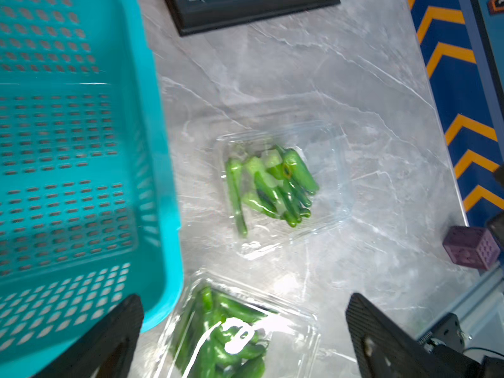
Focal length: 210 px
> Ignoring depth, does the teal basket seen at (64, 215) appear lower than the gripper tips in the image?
no
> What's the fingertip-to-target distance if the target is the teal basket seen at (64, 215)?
23.7cm
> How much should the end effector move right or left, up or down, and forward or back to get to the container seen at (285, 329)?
5.6cm to the right, 22.4cm down, 12.2cm forward
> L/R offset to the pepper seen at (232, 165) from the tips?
1.7cm to the left
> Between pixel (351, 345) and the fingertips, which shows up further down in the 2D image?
pixel (351, 345)
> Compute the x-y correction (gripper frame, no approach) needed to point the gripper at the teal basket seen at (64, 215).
19.5cm to the left, 4.1cm down
